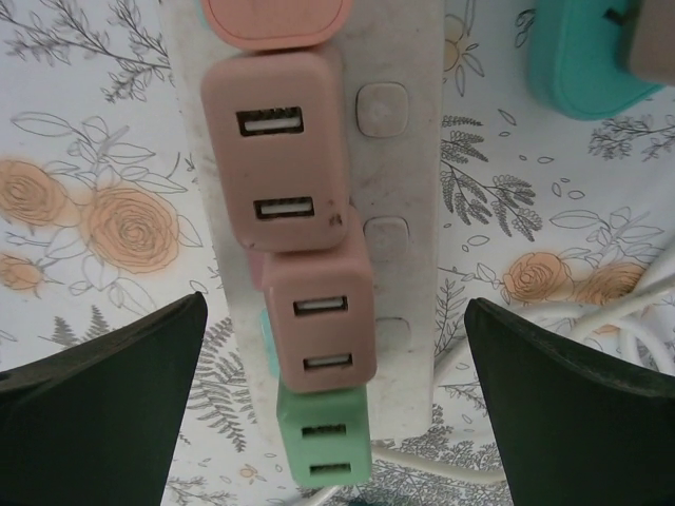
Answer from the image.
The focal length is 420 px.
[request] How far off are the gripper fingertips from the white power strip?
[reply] About 86 mm.
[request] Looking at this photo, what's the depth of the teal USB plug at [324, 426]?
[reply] Close to 117 mm.
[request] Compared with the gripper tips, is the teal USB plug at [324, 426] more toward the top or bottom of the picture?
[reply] The teal USB plug at [324, 426] is closer to the bottom edge than the gripper tips.
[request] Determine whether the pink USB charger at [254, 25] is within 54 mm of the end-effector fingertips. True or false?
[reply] False.
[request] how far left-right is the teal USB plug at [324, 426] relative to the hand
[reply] 2 mm to the left, more or less.
